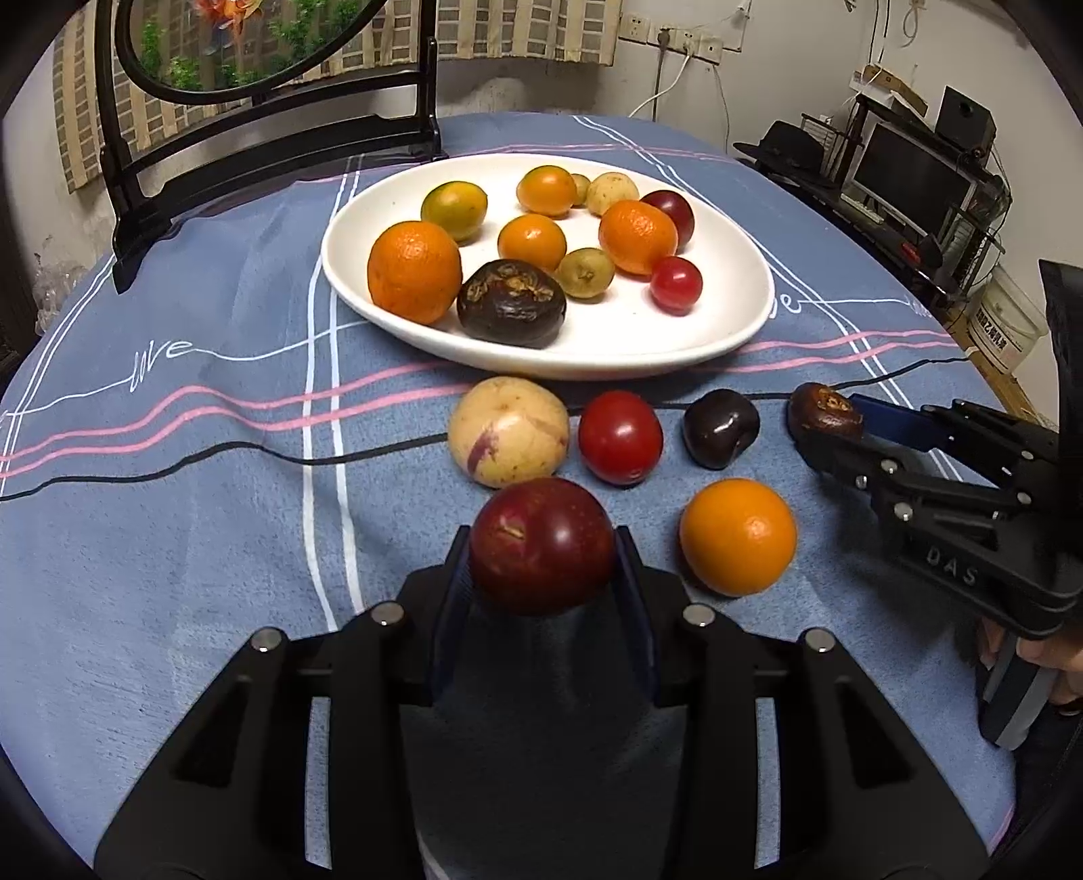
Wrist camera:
[request] between the white plate at x=717, y=325 and the pale fruit at x=508, y=430 which is further from camera
a: the white plate b: the pale fruit
[reply] a
[request] Quick check: the red tomato at x=620, y=436 wider than 0.7 inches?
a: No b: Yes
[reply] b
[request] Measure the width of the dark red plum at x=541, y=541 from the image.
a: 2.2 inches b: 5.3 inches c: 1.5 inches d: 3.5 inches
[reply] c
[request] Which of the dark red plum at x=541, y=541 and the red tomato at x=620, y=436 is at the front, depth-wise?
a: the dark red plum b: the red tomato
[reply] a
[request] Tell me the distance from the viewpoint to the orange at x=737, y=536.
a: 7.4 inches b: 4.3 inches
[reply] b
